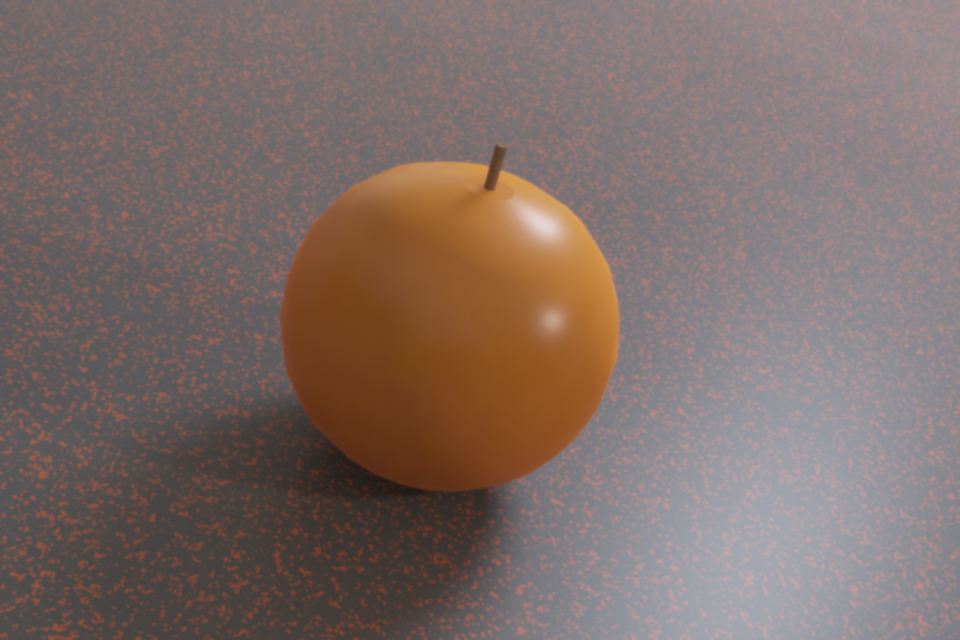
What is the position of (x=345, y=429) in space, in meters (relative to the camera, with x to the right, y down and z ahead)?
(-0.028, 0.023, 0.287)

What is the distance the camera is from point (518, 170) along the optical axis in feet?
1.567

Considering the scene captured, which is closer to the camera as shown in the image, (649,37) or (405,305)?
(405,305)

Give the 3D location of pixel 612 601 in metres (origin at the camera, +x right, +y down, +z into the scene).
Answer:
(0.028, 0.060, 0.296)

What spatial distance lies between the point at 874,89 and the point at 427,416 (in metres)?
0.459

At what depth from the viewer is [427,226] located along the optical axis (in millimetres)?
279

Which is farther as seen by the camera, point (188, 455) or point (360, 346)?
point (188, 455)

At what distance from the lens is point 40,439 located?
294mm

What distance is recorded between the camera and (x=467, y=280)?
27.3 cm

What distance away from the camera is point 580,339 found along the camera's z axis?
0.283 meters

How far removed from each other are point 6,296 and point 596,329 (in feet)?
0.482

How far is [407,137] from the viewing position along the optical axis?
0.477 meters

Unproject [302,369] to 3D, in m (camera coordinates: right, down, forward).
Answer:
(-0.037, 0.010, 0.288)

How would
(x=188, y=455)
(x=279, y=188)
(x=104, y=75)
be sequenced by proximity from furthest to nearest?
(x=104, y=75) → (x=279, y=188) → (x=188, y=455)

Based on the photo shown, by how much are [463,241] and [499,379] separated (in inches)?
1.12

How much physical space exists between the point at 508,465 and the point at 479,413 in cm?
1.9

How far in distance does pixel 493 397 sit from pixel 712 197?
0.247m

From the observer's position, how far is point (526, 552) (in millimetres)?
303

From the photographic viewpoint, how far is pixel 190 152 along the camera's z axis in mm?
426

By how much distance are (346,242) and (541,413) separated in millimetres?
53

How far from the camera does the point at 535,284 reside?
27.7 cm

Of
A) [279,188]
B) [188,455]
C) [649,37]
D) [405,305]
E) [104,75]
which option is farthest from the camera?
[649,37]
